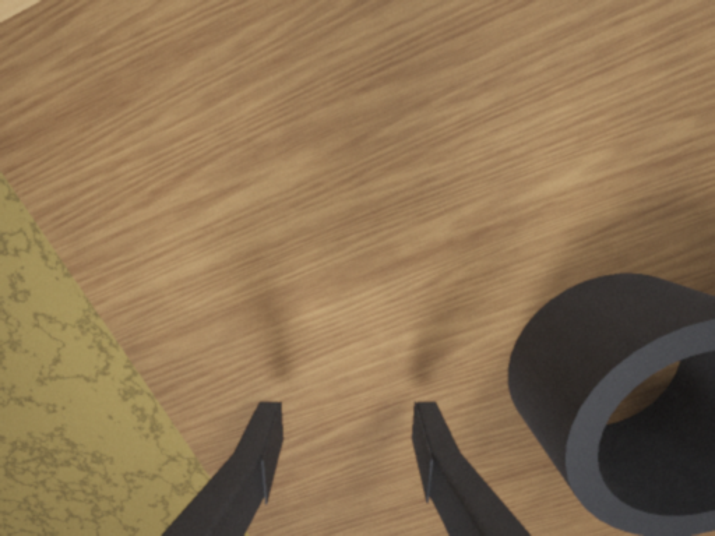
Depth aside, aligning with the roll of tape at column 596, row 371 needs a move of nine centimetres right and four centimetres up.
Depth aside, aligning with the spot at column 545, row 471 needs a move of eleven centimetres right and six centimetres down.
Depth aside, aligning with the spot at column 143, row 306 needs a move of ten centimetres left and five centimetres up.
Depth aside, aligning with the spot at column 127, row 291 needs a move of eleven centimetres left and six centimetres up.
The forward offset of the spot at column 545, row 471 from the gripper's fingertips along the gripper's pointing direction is two centimetres.
